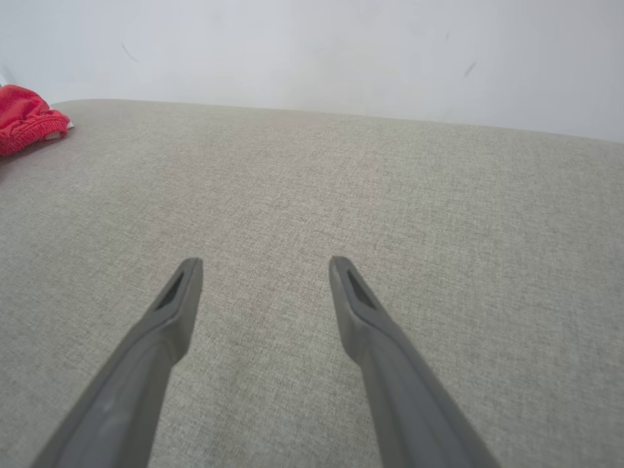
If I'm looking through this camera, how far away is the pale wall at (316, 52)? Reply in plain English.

The pale wall at (316, 52) has a depth from the camera of 0.426 m.

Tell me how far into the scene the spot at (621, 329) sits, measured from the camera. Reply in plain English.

From where the picture was taken, the spot at (621, 329) is about 0.136 m away.

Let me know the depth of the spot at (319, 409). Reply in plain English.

Measured from the camera, the spot at (319, 409) is 0.118 m away.

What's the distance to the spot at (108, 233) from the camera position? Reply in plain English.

From the viewpoint of this photo, the spot at (108, 233) is 0.189 m away.

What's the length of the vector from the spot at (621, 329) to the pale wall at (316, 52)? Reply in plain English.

The straight-line distance between the spot at (621, 329) and the pale wall at (316, 52) is 0.421 m.

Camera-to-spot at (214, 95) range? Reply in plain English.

Along the camera's viewing axis, the spot at (214, 95) is 0.532 m out.

